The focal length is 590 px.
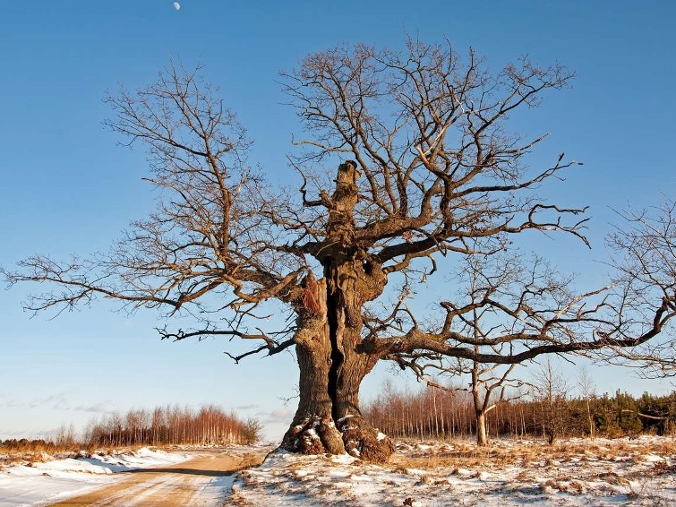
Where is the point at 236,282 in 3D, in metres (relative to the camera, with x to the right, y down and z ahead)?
(-2.49, 0.71, 14.64)

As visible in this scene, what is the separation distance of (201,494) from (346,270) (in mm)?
7431

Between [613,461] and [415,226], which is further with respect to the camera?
[415,226]

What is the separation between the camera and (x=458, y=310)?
15994 millimetres

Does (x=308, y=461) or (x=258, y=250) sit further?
(x=258, y=250)

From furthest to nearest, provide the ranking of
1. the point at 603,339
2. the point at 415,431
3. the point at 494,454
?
1. the point at 415,431
2. the point at 494,454
3. the point at 603,339

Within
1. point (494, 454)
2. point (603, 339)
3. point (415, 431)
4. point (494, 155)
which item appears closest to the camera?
point (603, 339)

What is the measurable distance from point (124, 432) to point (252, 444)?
41.9ft

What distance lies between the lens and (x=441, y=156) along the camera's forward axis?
1469 centimetres

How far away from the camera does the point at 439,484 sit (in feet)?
31.4

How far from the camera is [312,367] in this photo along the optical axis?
15.3 metres

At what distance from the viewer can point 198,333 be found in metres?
15.7

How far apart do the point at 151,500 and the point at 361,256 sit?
8.50m

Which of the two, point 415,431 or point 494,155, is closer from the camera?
point 494,155

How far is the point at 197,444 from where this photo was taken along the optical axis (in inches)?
1955

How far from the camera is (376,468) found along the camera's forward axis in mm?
12095

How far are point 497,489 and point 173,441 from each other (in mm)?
54465

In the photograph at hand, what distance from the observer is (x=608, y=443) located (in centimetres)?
2513

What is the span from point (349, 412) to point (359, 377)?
1.07 m

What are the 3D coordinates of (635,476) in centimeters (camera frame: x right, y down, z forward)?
(468, 352, 923)

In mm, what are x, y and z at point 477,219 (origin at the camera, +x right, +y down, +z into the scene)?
(3461, -833, 14599)

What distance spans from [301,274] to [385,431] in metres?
44.9

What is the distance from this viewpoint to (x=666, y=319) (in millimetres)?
10860
